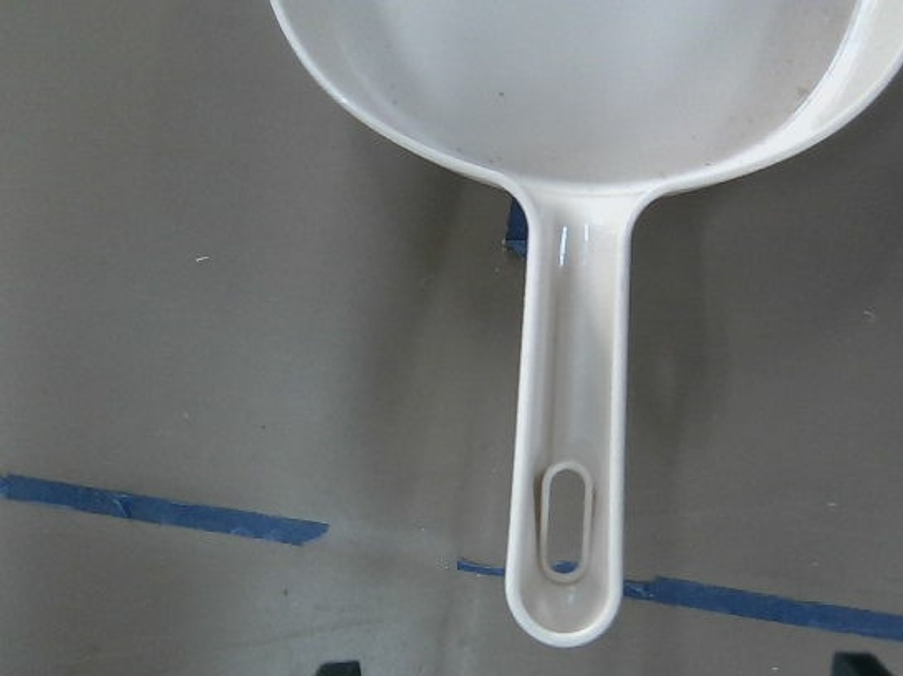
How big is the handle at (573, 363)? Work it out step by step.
Actual size ≈ 13.2 cm
Edge pixels: (562, 645), (580, 197)
Apparent size = √((580 - 562)² + (645 - 197)²) = 448 px
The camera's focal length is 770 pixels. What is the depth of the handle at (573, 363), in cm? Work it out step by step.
Distance = focal length · actual size / apparent size = 770 · 13.2 / 448 = 22.7 cm
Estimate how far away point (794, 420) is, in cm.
27.6
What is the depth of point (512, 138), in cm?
27.2
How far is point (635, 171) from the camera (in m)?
0.27
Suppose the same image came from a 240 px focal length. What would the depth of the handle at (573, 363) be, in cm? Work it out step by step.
Distance = focal length · actual size / apparent size = 240 · 13.2 / 448 = 7.1 cm
